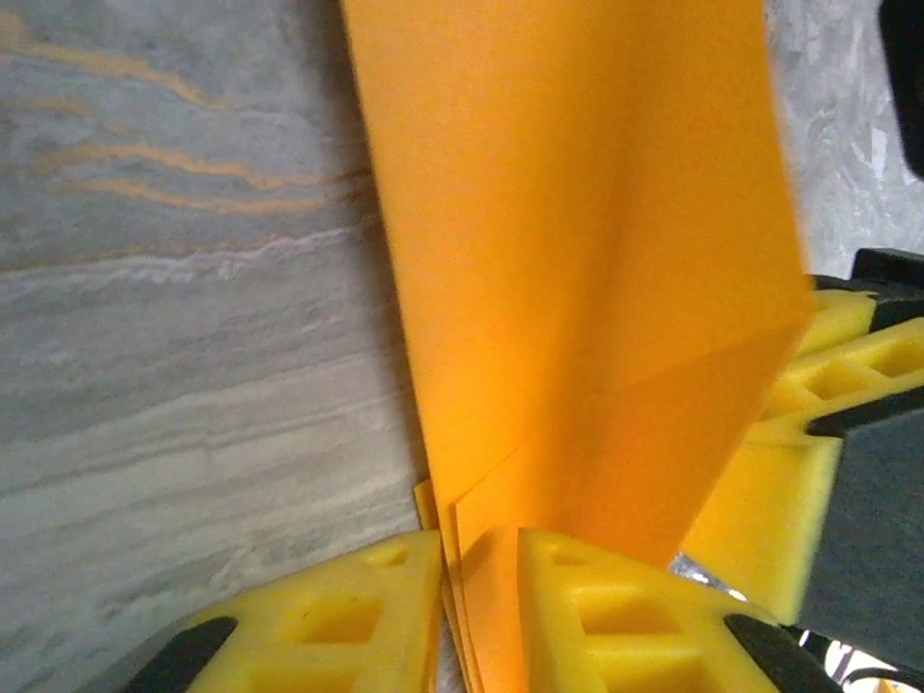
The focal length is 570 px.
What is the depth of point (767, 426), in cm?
9.1
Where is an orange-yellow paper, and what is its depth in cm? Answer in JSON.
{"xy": [579, 162], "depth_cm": 9.1}
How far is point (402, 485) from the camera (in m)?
0.089
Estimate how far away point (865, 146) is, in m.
0.238
